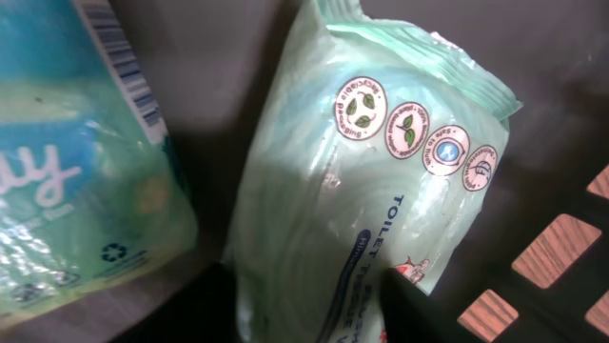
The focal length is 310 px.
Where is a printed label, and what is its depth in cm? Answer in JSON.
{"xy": [360, 106], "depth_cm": 7.3}
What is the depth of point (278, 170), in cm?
7.5
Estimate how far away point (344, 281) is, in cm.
8.0
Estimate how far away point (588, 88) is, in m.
0.110
